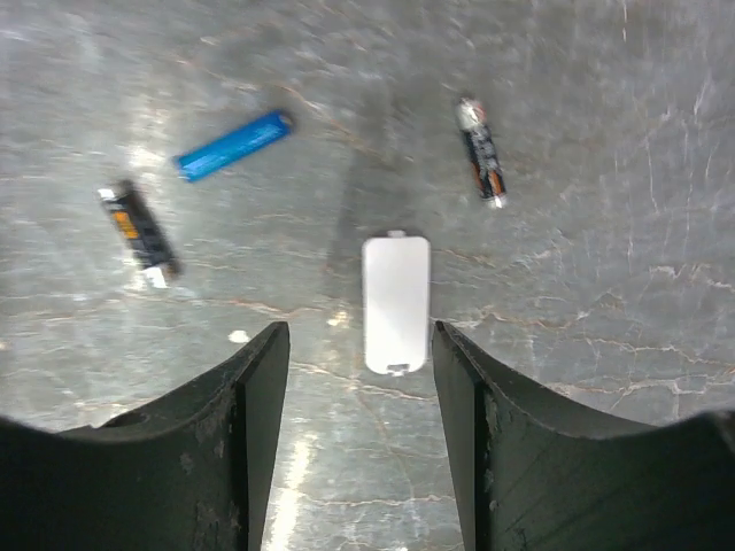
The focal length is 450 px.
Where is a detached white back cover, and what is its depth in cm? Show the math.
Pixel: (396, 302)
Edges: (363, 303), (430, 303)
Span in the image = 430 − 363 = 67 px
Physical span ≈ 3.0 cm
Depth = focal length × physical span ÷ span in the image = 450 × 3.0 ÷ 67 = 20.1 cm
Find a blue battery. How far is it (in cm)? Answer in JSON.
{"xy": [233, 145], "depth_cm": 15.9}
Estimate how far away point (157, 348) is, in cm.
19.3
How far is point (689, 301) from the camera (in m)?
0.21
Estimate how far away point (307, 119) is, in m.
0.17
